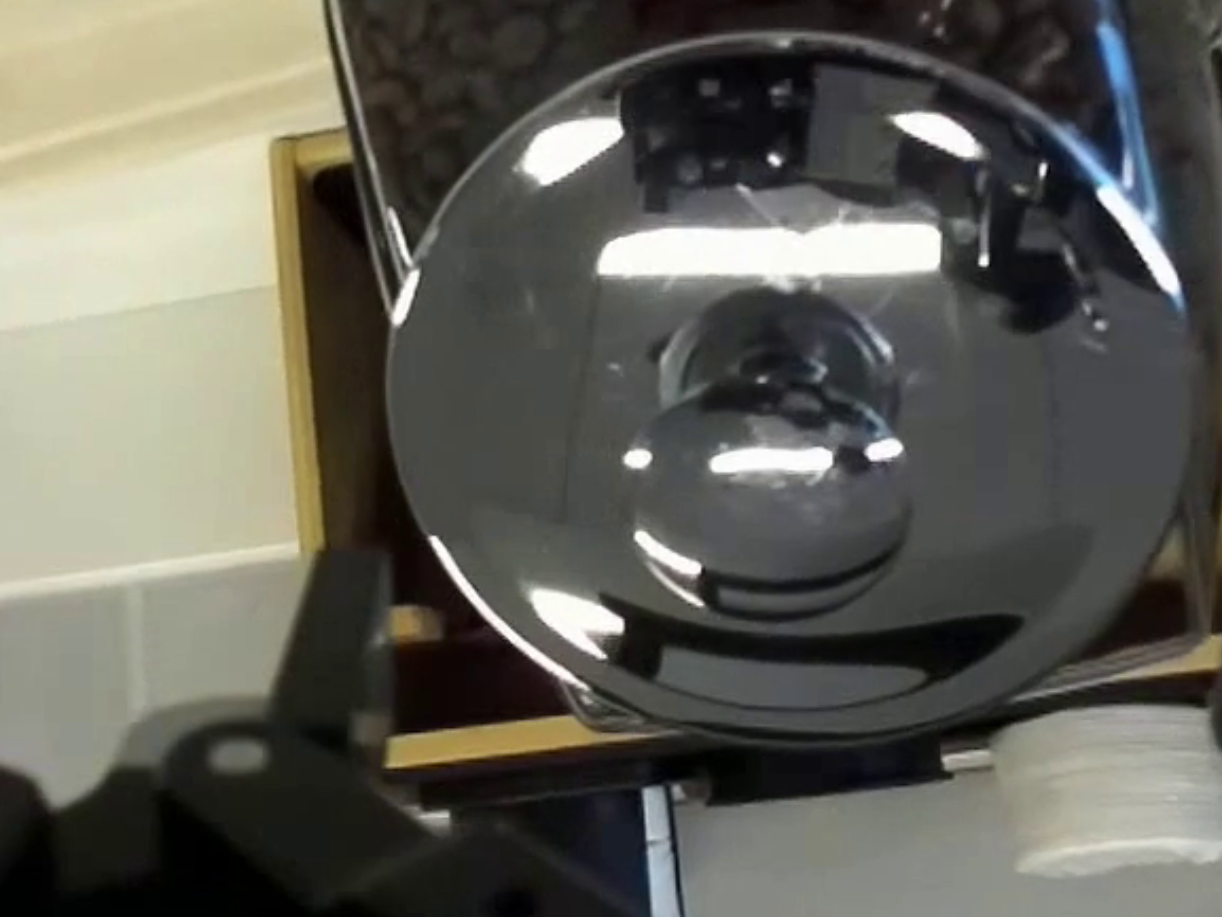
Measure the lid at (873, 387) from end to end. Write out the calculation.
Actual span ≈ 13.1 cm
Edge pixels: (388, 387), (1203, 387)
Apparent span = 1203 − 388 = 815 px
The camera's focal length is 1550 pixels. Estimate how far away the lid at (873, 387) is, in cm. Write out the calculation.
Depth = focal length × actual span / apparent span = 1550 × 13.1 / 815 = 24.9 cm
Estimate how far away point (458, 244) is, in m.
0.257
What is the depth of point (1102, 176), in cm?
22.7
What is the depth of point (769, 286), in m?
0.238
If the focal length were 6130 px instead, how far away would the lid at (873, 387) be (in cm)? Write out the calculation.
Depth = focal length × actual span / apparent span = 6130 × 13.1 / 815 = 98.5 cm
